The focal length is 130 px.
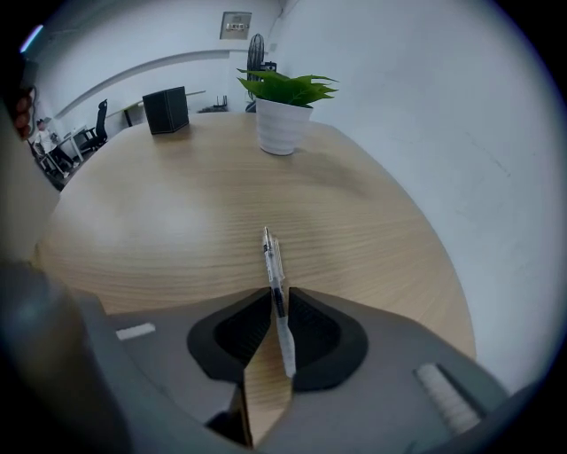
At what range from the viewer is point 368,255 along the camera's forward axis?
153mm

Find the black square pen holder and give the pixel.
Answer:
[166, 111]

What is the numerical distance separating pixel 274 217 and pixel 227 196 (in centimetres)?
6.9

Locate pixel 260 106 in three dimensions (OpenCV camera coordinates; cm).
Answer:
(-3.5, -19.9, 18.5)

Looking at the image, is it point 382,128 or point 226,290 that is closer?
point 226,290

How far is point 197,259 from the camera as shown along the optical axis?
117 millimetres

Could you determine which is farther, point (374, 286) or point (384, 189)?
point (384, 189)

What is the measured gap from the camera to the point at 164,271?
102 millimetres

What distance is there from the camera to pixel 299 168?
238 mm

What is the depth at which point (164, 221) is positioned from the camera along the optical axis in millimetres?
131

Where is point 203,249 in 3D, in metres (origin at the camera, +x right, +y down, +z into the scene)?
(-0.078, 0.026, 0.124)

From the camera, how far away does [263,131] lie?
0.220 metres

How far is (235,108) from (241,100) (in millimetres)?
200

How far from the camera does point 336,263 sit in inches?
5.52

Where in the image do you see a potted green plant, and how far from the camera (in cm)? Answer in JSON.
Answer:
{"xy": [281, 106], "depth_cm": 17.0}

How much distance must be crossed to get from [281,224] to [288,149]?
0.551 feet

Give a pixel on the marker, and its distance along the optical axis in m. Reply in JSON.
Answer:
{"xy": [274, 266], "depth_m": 0.118}

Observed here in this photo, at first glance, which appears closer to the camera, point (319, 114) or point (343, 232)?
point (343, 232)

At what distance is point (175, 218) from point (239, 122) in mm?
378

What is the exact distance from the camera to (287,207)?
0.175 m
